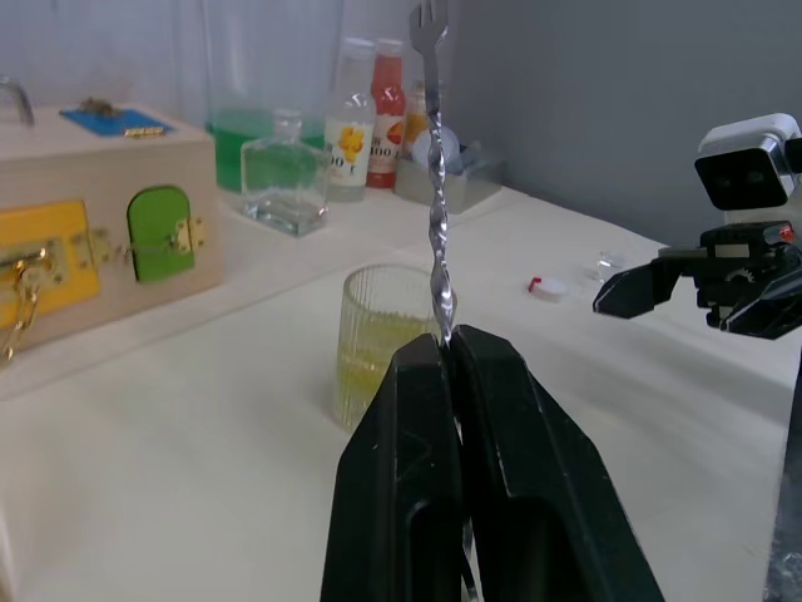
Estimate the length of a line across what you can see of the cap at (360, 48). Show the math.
Physical size ≈ 3.9 cm
Edge pixels: (342, 48), (375, 48)
Apparent size = 375 − 342 = 33 px
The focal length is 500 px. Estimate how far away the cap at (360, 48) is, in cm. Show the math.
Distance = focal length × physical size / apparent size = 500 × 3.9 / 33 = 59.1 cm
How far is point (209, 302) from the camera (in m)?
0.413
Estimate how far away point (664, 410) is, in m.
0.376
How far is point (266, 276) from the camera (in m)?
0.464
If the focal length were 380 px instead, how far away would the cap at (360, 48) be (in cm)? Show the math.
Distance = focal length × physical size / apparent size = 380 × 3.9 / 33 = 44.9 cm
